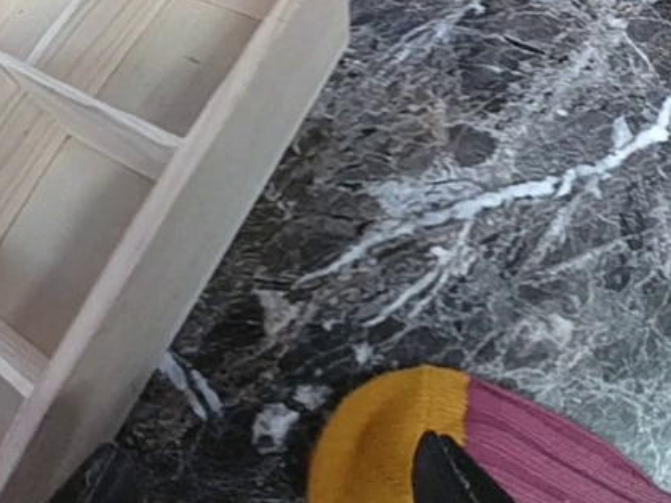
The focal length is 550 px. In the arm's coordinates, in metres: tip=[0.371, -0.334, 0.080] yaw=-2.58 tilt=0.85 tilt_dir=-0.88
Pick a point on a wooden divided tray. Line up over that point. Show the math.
Wooden divided tray: at (8, 206)
Going straight down, the gripper lands at: (304, 441)
Offset right in the picture ≈ -0.104 m
Offset up in the picture ≈ 0.077 m
Picture right, in the arm's axes = (cos(yaw), sin(yaw)) = (cos(-2.58), sin(-2.58)) = (-0.846, -0.533)
Picture up, in the arm's axes = (-sin(yaw), cos(yaw)) = (0.533, -0.846)
Move = offset right × picture right + offset up × picture up = -0.104 × (-0.846, -0.533) + 0.077 × (0.533, -0.846) = (0.129, -0.010) m
Goal = tip + move = (0.371, -0.334) + (0.129, -0.010) = (0.500, -0.344) m
Length of the move = √(0.129² + (-0.010)²) = 0.129 m
Lined up before moving (within 0.02 m)? 0.129 ≥ 0.02, so no
